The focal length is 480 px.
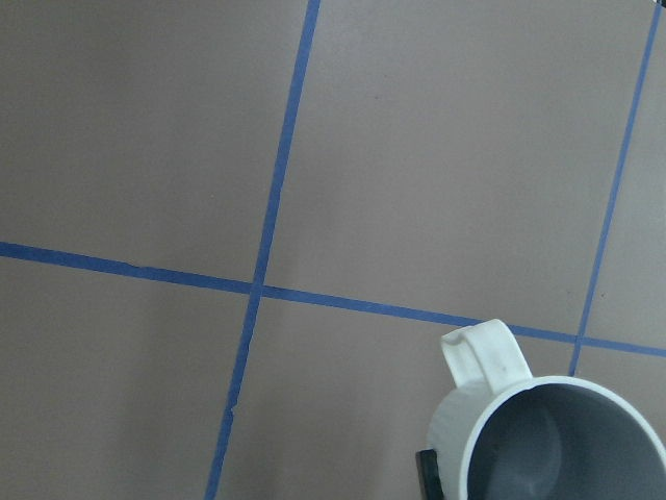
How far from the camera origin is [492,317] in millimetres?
509

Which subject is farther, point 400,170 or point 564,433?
point 400,170

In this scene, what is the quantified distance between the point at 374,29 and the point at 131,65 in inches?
8.05

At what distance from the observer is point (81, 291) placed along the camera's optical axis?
0.35m

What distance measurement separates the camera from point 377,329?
0.46 m

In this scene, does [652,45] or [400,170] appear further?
[652,45]

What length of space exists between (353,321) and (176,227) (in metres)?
0.18

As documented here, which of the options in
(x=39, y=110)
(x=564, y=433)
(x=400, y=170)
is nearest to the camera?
(x=564, y=433)

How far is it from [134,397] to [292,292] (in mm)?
149

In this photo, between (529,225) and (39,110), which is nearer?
(39,110)

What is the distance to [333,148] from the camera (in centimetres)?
42.0

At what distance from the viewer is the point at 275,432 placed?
1.395 ft

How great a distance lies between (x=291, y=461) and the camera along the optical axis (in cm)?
43.4

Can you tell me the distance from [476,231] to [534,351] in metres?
0.16

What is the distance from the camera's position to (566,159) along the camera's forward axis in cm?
52.7

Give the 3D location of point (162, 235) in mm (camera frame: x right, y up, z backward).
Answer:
(-131, 13, -373)

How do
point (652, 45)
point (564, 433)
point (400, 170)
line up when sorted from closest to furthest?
point (564, 433)
point (400, 170)
point (652, 45)

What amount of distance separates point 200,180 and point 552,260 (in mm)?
383

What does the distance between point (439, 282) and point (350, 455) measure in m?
0.19

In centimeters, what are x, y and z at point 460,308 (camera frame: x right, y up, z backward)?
(12.9, -5.7, -49.1)

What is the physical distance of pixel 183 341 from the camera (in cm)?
38.6

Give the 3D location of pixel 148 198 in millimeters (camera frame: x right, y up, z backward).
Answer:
(-140, 41, -366)

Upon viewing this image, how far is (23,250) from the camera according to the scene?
1.106ft
